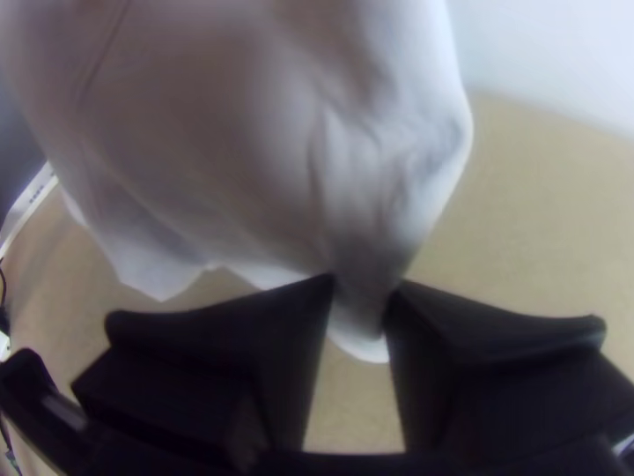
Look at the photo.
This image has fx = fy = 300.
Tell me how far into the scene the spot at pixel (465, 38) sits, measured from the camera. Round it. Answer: Roughly 34 cm
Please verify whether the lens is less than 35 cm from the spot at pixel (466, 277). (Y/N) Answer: Y
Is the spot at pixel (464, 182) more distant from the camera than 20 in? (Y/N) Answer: N
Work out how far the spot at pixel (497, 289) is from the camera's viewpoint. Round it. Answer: Roughly 17 cm
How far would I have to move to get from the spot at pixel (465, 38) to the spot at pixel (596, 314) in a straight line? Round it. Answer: Roughly 41 cm
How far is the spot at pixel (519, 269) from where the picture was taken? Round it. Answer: Roughly 17 cm
